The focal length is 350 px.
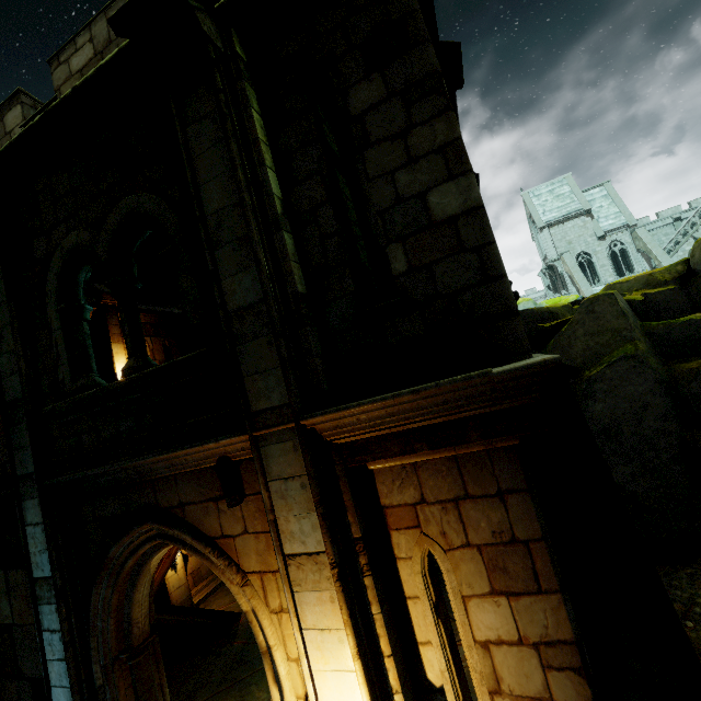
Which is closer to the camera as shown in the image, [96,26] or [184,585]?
[96,26]

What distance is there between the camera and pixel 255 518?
3.45m

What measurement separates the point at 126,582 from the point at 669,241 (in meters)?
51.3

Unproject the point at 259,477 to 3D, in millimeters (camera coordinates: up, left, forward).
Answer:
(-1148, 830, 3180)

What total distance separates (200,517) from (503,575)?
2.94 m

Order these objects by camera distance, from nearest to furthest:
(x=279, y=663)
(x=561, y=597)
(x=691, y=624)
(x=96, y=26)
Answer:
(x=561, y=597) < (x=279, y=663) < (x=691, y=624) < (x=96, y=26)

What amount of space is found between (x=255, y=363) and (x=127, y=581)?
3.46 m

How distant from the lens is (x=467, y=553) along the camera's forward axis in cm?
297

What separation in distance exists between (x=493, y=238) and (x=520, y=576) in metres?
2.74

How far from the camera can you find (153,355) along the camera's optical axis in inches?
533

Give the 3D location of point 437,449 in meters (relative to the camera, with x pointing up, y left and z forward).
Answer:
(-0.81, -0.71, 2.87)

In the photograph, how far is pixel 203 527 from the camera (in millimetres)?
3682

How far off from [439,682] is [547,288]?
5540 centimetres

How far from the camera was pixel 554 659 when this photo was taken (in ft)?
8.96

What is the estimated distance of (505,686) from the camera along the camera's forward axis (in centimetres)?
286

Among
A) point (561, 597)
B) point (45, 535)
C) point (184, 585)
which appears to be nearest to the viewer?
point (561, 597)

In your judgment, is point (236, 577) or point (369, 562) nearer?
point (369, 562)

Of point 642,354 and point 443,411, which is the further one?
point 642,354

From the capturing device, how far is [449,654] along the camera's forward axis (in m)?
3.05

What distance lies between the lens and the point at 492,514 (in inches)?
114

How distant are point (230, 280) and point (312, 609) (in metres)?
3.03

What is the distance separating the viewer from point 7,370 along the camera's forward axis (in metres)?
4.65

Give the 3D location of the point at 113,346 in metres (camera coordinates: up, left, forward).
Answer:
(0.13, 7.89, 11.66)
